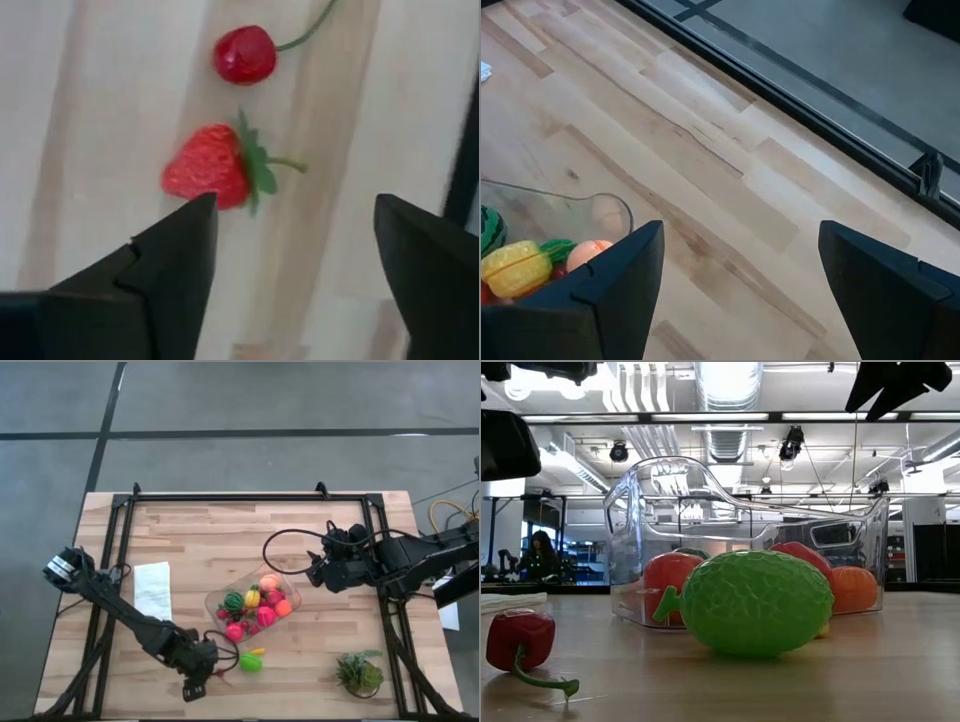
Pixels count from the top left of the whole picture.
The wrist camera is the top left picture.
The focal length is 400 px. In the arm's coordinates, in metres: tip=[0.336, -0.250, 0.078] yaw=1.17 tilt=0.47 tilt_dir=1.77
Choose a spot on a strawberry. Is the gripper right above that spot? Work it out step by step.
Strawberry: pixel (212, 166)
Where the gripper would land: (249, 185)
Error right in the image ≈ -0.013 m
Error up in the image ≈ 0.008 m
Image right, in the arm's axes = (cos(yaw), sin(yaw)) = (cos(1.17), sin(1.17)) = (0.390, 0.921)
Image up, in the arm's axes = (-sin(yaw), cos(yaw)) = (-0.921, 0.390)
Move = error right × image right + error up × image up = -0.013 × (0.390, 0.921) + 0.008 × (-0.921, 0.390) = (-0.012, -0.009) m
Goal = tip + move = (0.336, -0.250) + (-0.012, -0.009) = (0.324, -0.259) m
Length of the move = √((-0.012)² + (-0.009)²) = 0.015 m
Lined up (within 0.02 m)? 0.015 < 0.02, so yes
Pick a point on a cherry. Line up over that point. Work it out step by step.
Cherry: pixel (241, 54)
Where the gripper would land: (249, 185)
Error right in the image ≈ 0.000 m
Error up in the image ≈ 0.047 m
Image right, in the arm's axes = (cos(yaw), sin(yaw)) = (cos(1.17), sin(1.17)) = (0.390, 0.921)
Image up, in the arm's axes = (-sin(yaw), cos(yaw)) = (-0.921, 0.390)
Move = error right × image right + error up × image up = 0.000 × (0.390, 0.921) + 0.047 × (-0.921, 0.390) = (-0.043, 0.018) m
Goal = tip + move = (0.336, -0.250) + (-0.043, 0.018) = (0.293, -0.232) m
Length of the move = √((-0.043)² + 0.018²) = 0.047 m
Lined up before moving (within 0.02 m)? 0.047 ≥ 0.02, so no
